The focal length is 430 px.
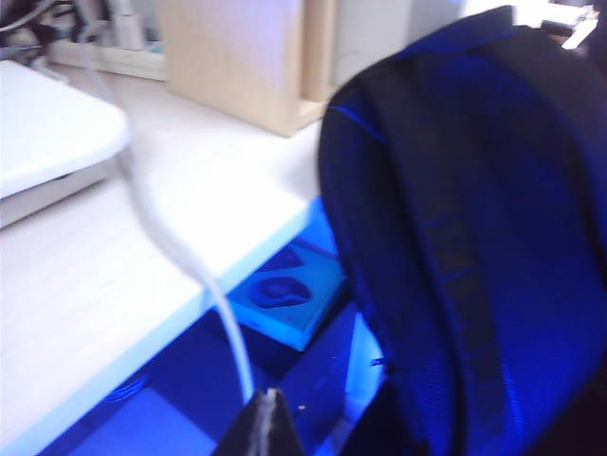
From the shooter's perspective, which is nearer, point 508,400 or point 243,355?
point 243,355

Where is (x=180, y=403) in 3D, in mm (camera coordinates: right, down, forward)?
(-284, 378, 940)

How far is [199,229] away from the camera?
1.148 feet

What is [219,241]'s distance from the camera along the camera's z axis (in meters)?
0.341

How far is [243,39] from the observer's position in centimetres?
44.5

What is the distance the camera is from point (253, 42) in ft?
1.441

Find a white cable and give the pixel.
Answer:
[181,257]

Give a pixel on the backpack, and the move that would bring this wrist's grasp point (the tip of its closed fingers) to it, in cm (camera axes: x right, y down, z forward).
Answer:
(474, 210), offset (16.2, -5.5, 30.9)

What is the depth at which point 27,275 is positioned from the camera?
11.93 inches

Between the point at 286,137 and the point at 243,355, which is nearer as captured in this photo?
the point at 243,355

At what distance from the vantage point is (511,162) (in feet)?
1.450

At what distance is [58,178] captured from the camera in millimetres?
337

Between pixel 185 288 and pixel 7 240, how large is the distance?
148 mm

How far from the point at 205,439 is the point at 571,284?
30.90 inches

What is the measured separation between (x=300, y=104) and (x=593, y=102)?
0.288 metres

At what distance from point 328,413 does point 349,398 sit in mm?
73

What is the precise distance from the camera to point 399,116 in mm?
354

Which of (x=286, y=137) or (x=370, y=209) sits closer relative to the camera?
(x=370, y=209)

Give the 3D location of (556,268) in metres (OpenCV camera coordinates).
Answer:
(0.258, 0.041, 0.456)
